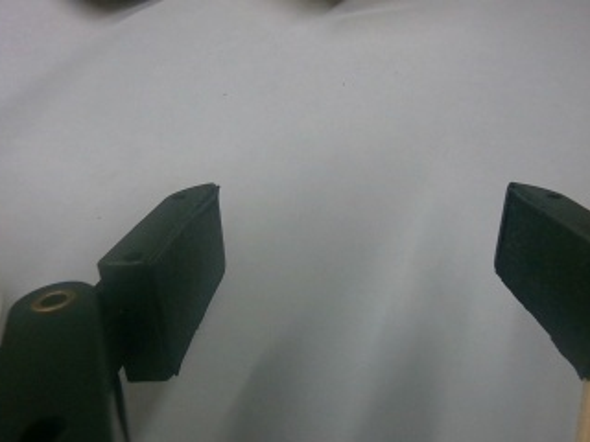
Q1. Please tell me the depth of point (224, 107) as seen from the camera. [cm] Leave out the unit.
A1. 18.7

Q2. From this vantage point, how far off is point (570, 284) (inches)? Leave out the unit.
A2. 2.9

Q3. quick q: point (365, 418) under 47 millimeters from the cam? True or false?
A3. False.

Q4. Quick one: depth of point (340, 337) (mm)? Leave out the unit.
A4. 123

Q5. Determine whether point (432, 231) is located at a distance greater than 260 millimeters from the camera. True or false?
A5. False.

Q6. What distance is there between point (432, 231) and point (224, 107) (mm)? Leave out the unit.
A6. 109

